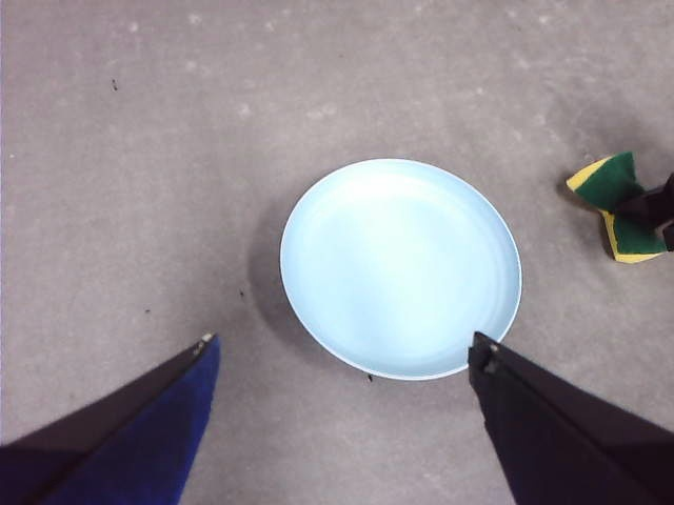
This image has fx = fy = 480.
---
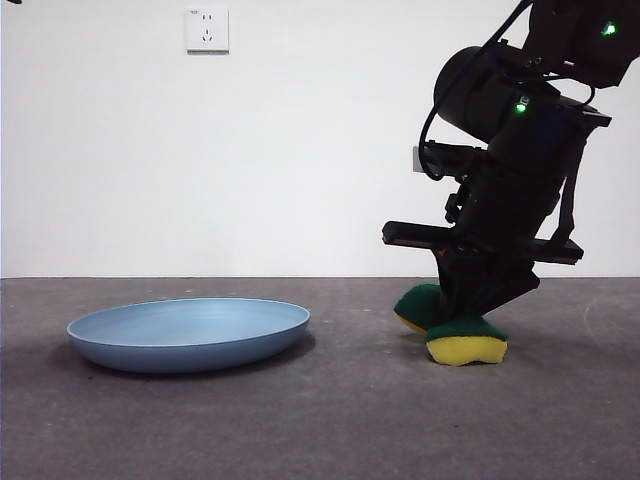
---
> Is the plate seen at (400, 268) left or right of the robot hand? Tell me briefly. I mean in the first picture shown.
I'd say right.
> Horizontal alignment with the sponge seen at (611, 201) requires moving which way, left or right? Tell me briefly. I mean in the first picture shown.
Hmm, right.
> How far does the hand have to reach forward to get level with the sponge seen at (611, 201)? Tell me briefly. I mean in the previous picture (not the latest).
About 12.8 in along the axis.
